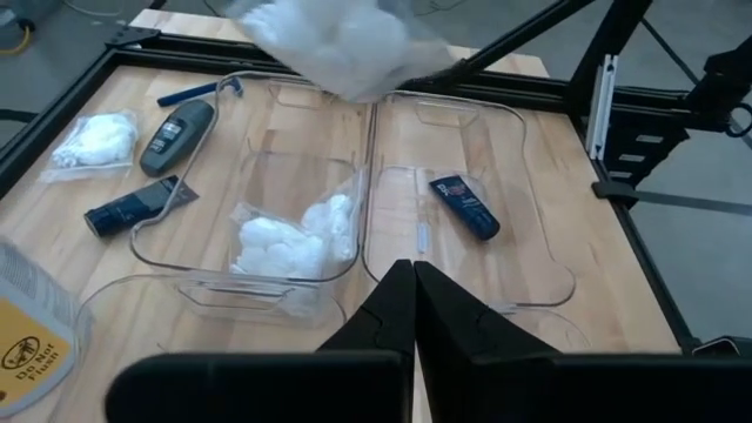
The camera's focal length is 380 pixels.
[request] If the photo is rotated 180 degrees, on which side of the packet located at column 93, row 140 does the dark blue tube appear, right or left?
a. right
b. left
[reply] b. left
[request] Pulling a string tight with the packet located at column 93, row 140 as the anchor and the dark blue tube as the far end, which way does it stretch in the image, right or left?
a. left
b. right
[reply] b. right
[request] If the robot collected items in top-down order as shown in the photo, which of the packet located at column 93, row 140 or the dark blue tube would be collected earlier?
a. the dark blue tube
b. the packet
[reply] b. the packet
